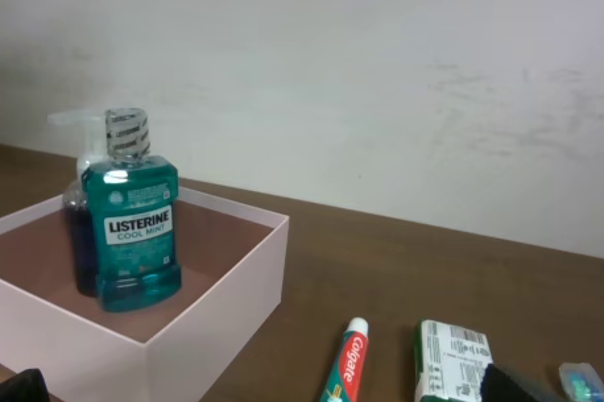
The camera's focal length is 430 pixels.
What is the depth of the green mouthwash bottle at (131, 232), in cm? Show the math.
Real size: about 16.9 cm
Edges: (127, 108), (135, 308)
Size in the image = sqrt((135 - 127)^2 + (308 - 108)^2) = 200 px
Distance from the camera = focal length * real size / size in the image = 430 * 16.9 / 200 = 36.3 cm
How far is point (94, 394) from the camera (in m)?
0.265
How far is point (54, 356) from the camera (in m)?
0.271
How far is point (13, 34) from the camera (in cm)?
69.1
